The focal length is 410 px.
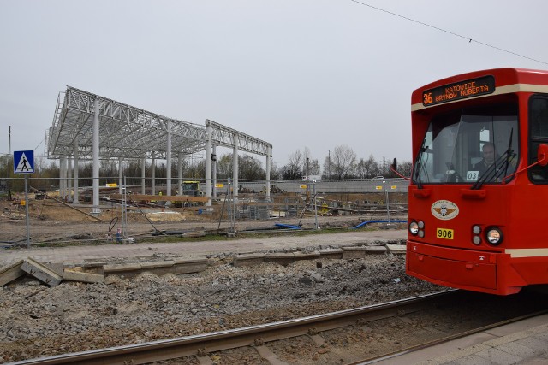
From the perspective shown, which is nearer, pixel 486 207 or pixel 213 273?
pixel 486 207

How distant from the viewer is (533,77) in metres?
5.76

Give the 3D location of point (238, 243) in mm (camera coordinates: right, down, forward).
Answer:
(-1172, 2005, 13609)

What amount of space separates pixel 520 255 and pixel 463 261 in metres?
0.71

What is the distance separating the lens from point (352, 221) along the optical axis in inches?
827

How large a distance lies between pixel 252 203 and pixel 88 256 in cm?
974

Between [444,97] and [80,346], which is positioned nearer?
[80,346]

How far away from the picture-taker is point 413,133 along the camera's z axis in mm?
7234

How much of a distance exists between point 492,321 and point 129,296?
6.47 m

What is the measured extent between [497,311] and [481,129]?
10.6 ft

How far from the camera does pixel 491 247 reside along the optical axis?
5.66 meters

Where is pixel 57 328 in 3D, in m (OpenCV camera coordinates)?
(-3.34, 2.26, 6.37)

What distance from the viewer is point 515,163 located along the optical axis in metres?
5.69

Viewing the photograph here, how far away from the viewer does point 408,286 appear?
8.70 m

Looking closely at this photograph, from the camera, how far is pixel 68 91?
26828mm

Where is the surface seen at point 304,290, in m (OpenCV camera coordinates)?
(0.63, 2.23, 8.52)

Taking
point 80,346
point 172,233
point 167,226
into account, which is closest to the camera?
point 80,346

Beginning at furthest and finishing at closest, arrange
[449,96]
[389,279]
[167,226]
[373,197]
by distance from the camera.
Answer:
[373,197], [167,226], [389,279], [449,96]

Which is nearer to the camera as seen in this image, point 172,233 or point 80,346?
point 80,346

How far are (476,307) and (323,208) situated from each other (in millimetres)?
21293

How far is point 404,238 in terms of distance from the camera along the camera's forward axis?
1512 cm

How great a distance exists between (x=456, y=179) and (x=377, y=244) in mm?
7607

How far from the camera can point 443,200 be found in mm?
6262
